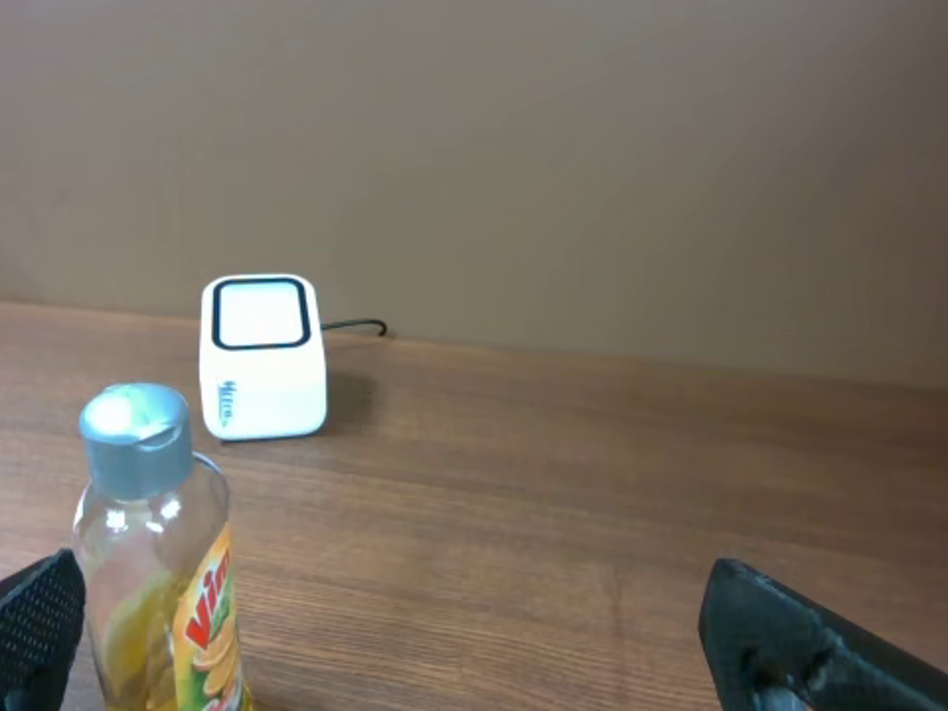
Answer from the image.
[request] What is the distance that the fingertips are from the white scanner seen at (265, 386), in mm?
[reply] 371 mm
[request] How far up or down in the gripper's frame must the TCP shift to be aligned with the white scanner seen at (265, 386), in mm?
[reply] down 138 mm
